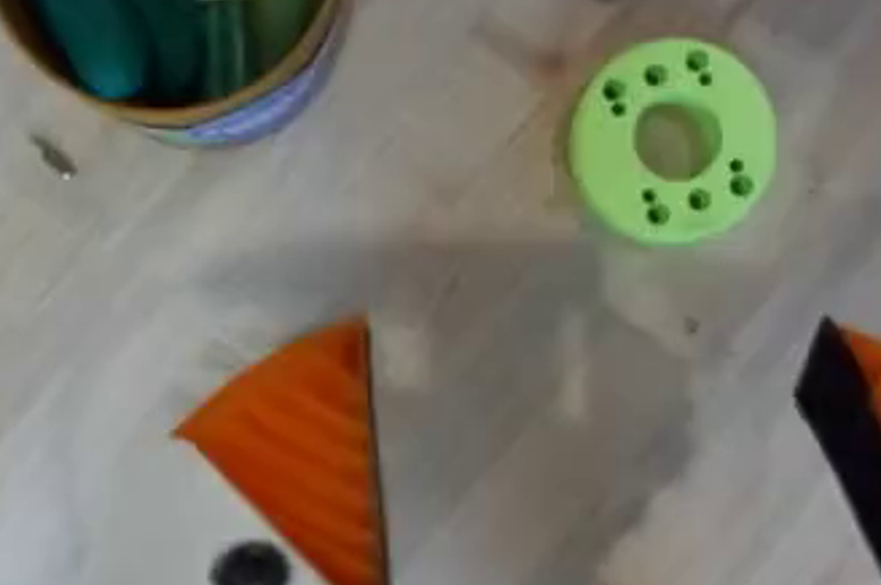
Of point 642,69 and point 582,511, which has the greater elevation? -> point 642,69
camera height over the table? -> 0.47 m
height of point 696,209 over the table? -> 0.04 m
